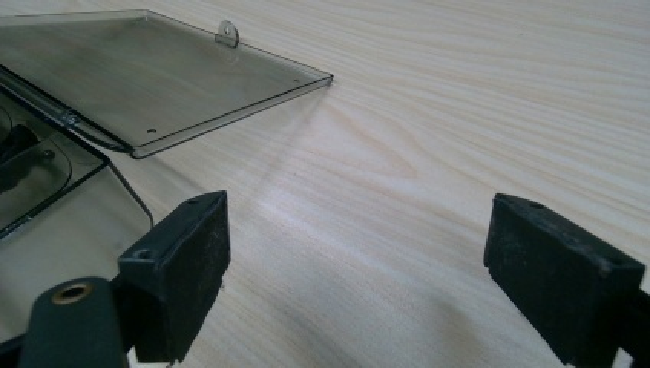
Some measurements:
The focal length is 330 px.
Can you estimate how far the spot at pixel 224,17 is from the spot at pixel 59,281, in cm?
21.6cm.

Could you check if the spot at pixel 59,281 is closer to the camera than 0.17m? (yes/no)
Yes.

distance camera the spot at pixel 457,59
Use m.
0.208m.

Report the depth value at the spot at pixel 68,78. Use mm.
215mm.

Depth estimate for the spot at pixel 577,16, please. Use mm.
235mm.

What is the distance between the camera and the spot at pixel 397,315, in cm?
11.3cm.

